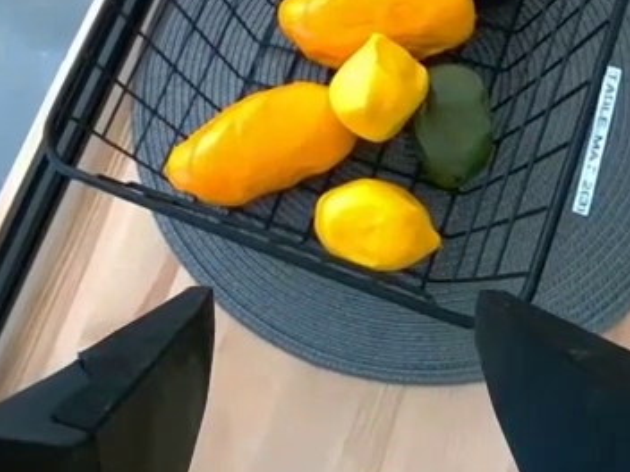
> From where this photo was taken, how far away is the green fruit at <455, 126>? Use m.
It's roughly 0.312 meters from the lens.
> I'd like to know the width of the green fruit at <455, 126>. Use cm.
Around 4.2 centimeters, I'd say.
